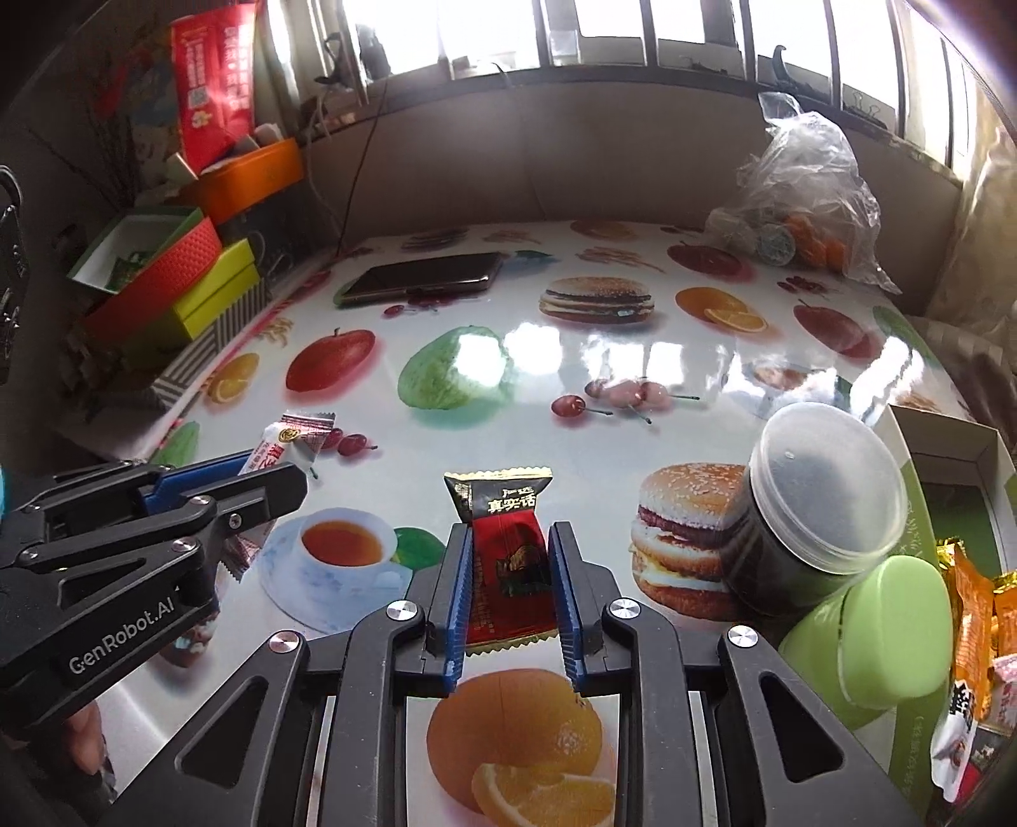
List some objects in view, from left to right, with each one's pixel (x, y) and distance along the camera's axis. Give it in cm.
orange plastic container: [222, 193], 33.9 cm
black smartphone: [461, 274], 34.6 cm

